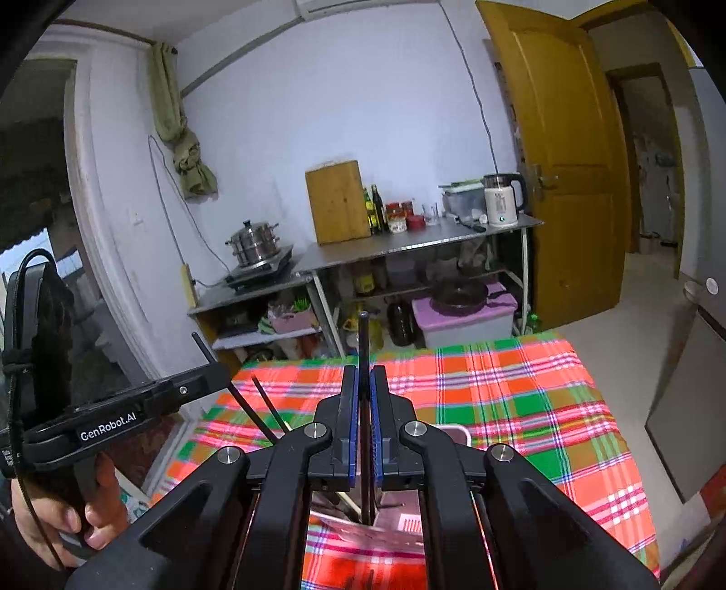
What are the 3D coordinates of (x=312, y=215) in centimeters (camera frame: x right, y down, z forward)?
(-28.2, -51.8, 156.0)

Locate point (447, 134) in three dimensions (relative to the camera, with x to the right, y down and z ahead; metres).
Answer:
(0.496, -0.973, 1.330)

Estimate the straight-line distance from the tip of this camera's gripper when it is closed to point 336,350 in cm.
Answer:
134.3

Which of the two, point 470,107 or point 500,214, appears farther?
point 470,107

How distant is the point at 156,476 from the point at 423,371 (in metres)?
1.43

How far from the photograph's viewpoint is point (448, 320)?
4.353 feet

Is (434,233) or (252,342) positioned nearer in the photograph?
(434,233)

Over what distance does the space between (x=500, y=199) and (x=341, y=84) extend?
109.3 centimetres

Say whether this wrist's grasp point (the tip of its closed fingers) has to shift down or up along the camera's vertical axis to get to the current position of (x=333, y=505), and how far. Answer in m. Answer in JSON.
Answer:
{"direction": "down", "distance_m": 0.160}

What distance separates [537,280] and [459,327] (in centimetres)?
53.3

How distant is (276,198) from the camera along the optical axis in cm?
153.8

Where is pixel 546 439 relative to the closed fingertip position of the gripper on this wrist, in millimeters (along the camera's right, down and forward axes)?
(249, 146, 154)

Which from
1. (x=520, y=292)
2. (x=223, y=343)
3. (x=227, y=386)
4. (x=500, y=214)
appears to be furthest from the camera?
(x=223, y=343)

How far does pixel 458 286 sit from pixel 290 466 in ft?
4.81

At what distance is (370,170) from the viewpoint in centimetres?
145.3

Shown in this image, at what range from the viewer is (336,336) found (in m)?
1.42

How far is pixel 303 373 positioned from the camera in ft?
1.94

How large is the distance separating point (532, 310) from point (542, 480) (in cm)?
162.7

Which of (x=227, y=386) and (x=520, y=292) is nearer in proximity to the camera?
(x=227, y=386)

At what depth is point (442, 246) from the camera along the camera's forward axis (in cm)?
154.1

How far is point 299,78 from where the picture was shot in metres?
1.21

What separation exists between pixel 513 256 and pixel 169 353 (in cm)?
190.5

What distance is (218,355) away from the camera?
4.869 feet

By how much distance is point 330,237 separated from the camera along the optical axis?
1.58m

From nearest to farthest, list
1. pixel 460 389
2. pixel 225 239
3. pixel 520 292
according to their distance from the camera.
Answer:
1. pixel 460 389
2. pixel 520 292
3. pixel 225 239

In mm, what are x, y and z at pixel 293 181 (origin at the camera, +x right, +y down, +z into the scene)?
(-395, -723, 1496)

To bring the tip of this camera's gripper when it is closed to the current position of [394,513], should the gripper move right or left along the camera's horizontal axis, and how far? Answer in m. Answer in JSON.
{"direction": "right", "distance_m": 0.039}
